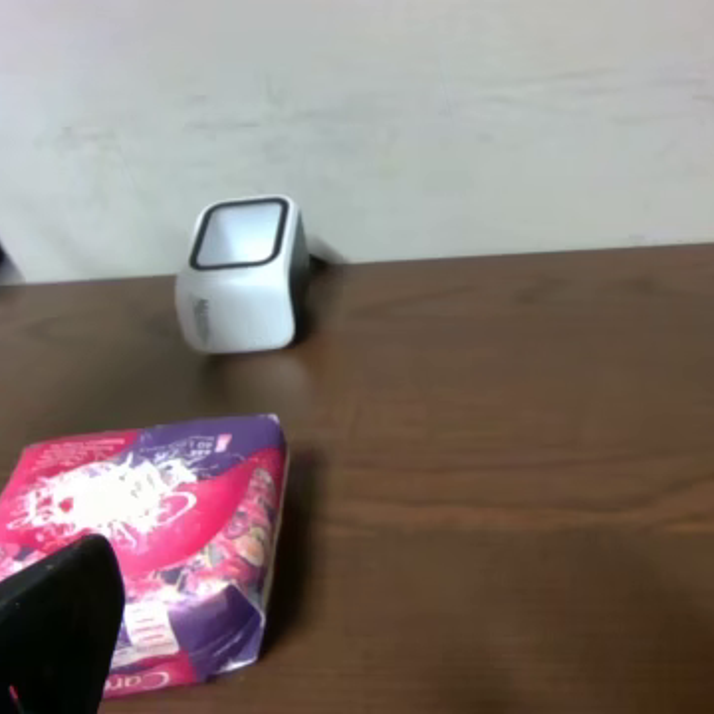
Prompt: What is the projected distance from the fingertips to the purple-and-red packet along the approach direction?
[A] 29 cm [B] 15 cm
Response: B

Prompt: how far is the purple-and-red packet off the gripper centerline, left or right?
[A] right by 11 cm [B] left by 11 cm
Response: B

